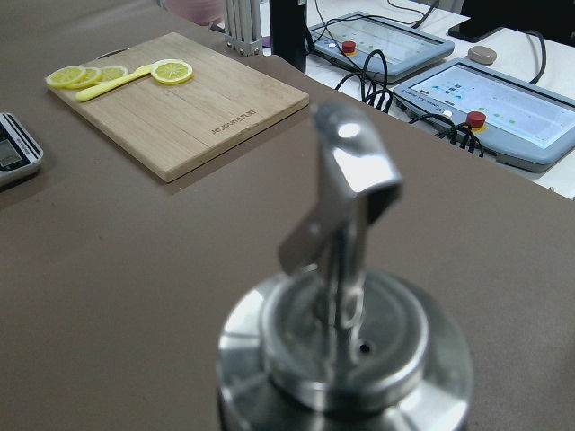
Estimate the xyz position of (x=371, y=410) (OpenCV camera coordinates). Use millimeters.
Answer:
(26, 61, 129)

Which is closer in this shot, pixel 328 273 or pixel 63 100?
pixel 328 273

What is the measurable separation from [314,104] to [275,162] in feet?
0.466

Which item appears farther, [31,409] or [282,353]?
[31,409]

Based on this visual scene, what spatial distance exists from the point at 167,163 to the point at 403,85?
499mm

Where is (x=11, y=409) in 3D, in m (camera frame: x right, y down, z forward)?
(-0.199, 0.140, 0.296)

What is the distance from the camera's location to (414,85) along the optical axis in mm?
776

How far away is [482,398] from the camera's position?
0.298 metres

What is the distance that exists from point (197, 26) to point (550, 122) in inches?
25.69

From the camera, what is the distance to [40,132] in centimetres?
55.0

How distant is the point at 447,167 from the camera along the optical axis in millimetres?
485

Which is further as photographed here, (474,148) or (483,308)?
(474,148)

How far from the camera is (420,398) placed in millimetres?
135

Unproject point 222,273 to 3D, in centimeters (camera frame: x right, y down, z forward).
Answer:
(-6.1, 5.4, 38.1)

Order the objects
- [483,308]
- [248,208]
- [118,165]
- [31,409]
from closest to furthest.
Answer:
1. [31,409]
2. [483,308]
3. [248,208]
4. [118,165]

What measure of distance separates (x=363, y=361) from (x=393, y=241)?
28.4 centimetres

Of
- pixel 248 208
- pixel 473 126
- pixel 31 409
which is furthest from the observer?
pixel 473 126

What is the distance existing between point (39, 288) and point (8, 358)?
6.6 centimetres

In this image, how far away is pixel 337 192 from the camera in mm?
111

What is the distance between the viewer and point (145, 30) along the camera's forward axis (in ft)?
2.606

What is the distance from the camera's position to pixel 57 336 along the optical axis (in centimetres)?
33.7

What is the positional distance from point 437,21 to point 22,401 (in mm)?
1160

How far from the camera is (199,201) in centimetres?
45.0
